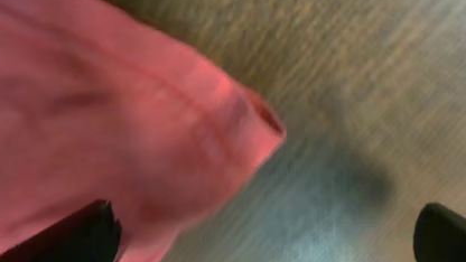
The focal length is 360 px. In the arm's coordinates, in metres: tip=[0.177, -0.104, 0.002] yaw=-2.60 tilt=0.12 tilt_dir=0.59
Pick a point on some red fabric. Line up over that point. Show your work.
Red fabric: pixel (73, 111)
Where the gripper would land: (271, 178)
Error right in the picture ≈ -0.059 m
Error up in the picture ≈ 0.020 m
Picture right, in the arm's axes = (cos(yaw), sin(yaw)) = (cos(-2.60), sin(-2.60)) = (-0.857, -0.516)
Picture up, in the arm's axes = (-sin(yaw), cos(yaw)) = (0.516, -0.857)
Move = error right * picture right + error up * picture up = -0.059 * (-0.857, -0.516) + 0.020 * (0.516, -0.857) = (0.061, 0.013) m
New position = tip + move = (0.177, -0.104) + (0.061, 0.013) = (0.238, -0.091) m
Length of the move = sqrt(0.061^2 + 0.013^2) = 0.062 m
Lined up before moving (within 0.02 m)? 0.062 >= 0.02, so no
